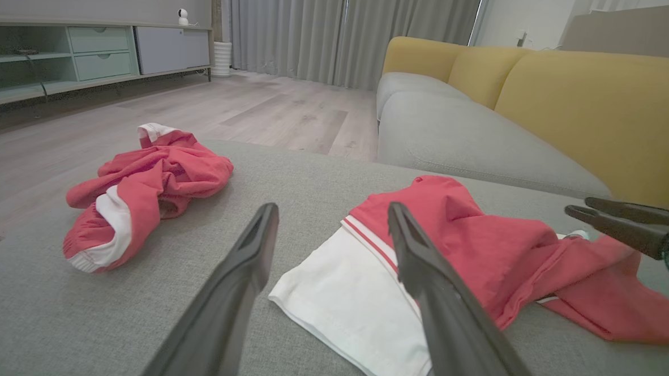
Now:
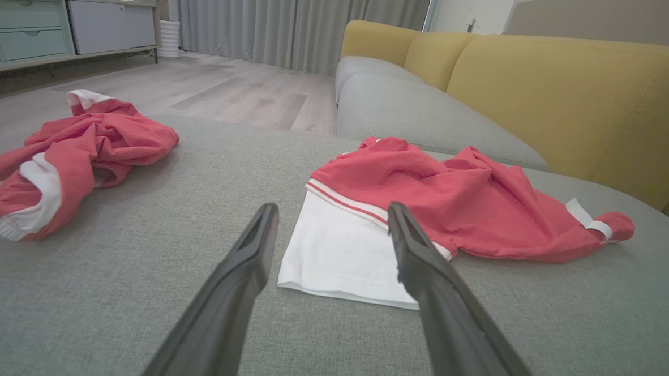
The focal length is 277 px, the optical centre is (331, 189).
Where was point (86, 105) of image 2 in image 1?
[153, 138]
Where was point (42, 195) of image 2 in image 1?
[115, 232]
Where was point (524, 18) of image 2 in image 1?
[581, 33]
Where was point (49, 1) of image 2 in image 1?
[119, 28]
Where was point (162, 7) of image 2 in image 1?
[217, 30]
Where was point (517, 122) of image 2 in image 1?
[576, 145]
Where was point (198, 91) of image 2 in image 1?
[245, 108]
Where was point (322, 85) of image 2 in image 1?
[364, 101]
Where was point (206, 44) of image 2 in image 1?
[254, 62]
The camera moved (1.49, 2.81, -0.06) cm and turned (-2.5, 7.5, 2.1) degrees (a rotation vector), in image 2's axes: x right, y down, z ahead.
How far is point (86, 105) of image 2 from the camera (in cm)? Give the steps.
In image 1: (153, 138)
Lens distortion: too large to triangulate
Depth ≈ 30.5 cm
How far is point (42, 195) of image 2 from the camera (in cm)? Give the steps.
In image 1: (115, 232)
Lens distortion: too large to triangulate
Depth ≈ 19.0 cm
